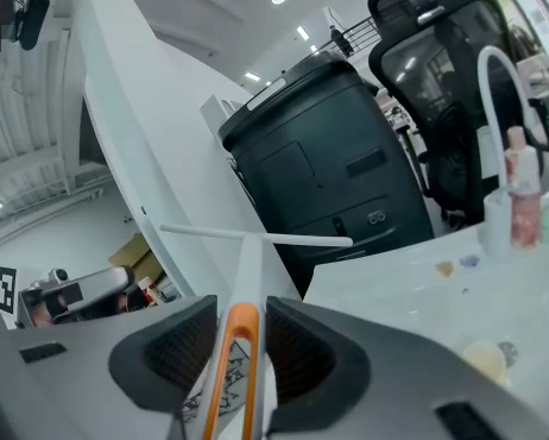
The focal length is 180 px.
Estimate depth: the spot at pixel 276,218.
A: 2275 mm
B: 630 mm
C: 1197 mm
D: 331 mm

B

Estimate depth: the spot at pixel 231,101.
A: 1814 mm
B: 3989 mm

A

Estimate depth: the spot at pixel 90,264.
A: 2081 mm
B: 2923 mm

A

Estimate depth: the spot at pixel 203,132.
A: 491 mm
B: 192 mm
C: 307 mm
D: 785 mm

A

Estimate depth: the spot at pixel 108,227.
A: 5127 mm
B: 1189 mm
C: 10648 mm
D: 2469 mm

D

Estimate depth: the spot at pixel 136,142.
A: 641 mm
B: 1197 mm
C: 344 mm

C

